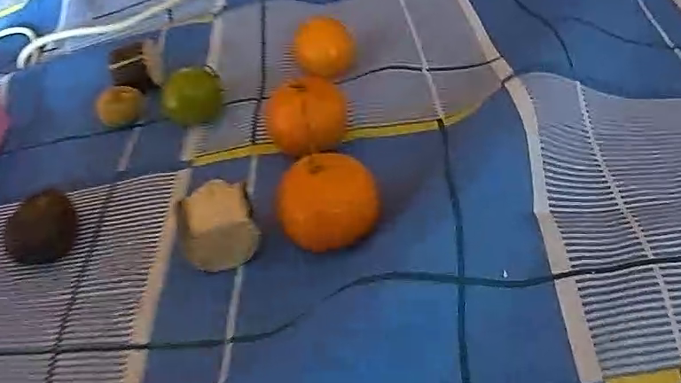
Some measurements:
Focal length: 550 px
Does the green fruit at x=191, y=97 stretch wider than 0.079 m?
Nope
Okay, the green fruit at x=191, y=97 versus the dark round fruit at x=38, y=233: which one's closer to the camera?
The dark round fruit
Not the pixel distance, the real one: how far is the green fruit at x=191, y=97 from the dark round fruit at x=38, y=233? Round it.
4 in
